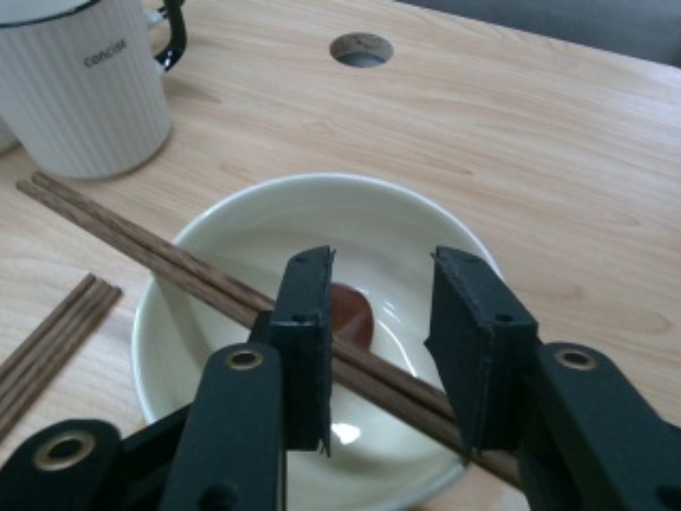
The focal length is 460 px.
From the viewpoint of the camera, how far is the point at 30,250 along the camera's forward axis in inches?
9.62

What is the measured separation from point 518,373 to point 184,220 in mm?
220

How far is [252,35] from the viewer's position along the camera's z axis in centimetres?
36.8

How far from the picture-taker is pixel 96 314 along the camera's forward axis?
0.219m

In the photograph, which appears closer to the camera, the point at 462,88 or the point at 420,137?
the point at 420,137

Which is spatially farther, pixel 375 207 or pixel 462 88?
pixel 462 88

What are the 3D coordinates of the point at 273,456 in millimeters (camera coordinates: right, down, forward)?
(-8, 23, 52)

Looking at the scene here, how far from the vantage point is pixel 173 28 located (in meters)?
0.296

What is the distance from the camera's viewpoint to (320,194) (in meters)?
0.184

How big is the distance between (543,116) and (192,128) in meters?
0.236

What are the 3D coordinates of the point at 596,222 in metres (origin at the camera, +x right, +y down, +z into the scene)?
(0.145, -0.019, 0.260)

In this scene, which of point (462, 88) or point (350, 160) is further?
point (462, 88)

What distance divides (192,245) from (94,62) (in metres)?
0.122

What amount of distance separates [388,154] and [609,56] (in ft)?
0.703

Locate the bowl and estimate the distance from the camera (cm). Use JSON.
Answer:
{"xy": [245, 213], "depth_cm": 17.7}

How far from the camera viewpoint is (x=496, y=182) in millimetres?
277

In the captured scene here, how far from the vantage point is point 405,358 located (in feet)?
0.685

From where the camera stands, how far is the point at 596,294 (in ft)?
0.762

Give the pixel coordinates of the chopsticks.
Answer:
[107,224]

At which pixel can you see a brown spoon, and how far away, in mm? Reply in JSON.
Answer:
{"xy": [356, 309], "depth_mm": 200}
